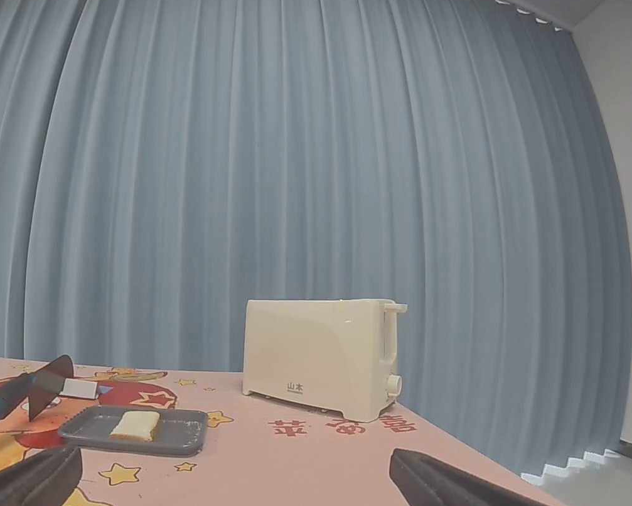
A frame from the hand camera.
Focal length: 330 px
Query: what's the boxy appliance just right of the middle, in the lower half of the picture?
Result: a toaster
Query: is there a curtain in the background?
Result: yes, a curtain hangs across most of the background.
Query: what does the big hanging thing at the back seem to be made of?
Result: it seems to be made of fabric.
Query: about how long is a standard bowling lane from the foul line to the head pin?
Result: it's about 18 meters, or 60 feet, long.
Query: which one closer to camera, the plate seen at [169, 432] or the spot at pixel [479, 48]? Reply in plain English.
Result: Looking at the plate seen at [169, 432] and the spot at pixel [479, 48], what sits nearer the lens is the plate seen at [169, 432].
